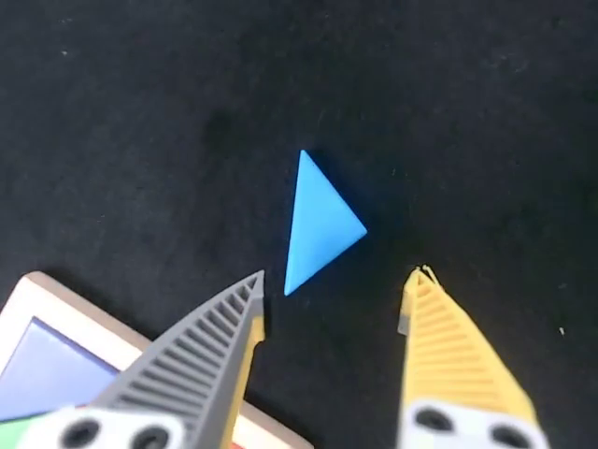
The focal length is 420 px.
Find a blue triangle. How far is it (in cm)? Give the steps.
Pixel: (320, 225)
Edges: (291, 222), (366, 230)
Size in the image = √((366 − 291)² + (230 − 222)²) = 75 px
Physical size ≈ 2.3 cm
Depth = focal length × physical size ÷ size in the image = 420 × 2.3 ÷ 75 = 12.9 cm
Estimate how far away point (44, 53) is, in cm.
13.5
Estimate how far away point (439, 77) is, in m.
0.127
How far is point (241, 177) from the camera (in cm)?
13.4
